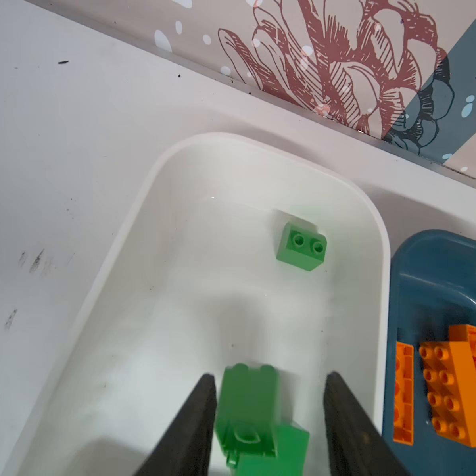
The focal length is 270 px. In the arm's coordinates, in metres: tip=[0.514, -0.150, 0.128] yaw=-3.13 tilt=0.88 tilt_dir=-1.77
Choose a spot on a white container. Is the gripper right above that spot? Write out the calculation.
White container: at (179, 172)
Spot straight below the gripper: (229, 368)
Gap right in the picture ≈ -0.047 m
Gap up in the picture ≈ 0.118 m
Picture right, in the arm's axes = (cos(yaw), sin(yaw)) = (cos(-3.13), sin(-3.13)) = (-1.000, -0.012)
Picture up, in the arm's axes = (-sin(yaw), cos(yaw)) = (0.012, -1.000)
Move = gap right · picture right + gap up · picture up = -0.047 · (-1.000, -0.012) + 0.118 · (0.012, -1.000) = (0.048, -0.117) m
Target = tip + move = (0.514, -0.150) + (0.048, -0.117) = (0.562, -0.267) m
Length of the move = √(0.048² + (-0.117)²) = 0.126 m
Lined up (within 0.02 m)? 0.126 ≥ 0.02, so no
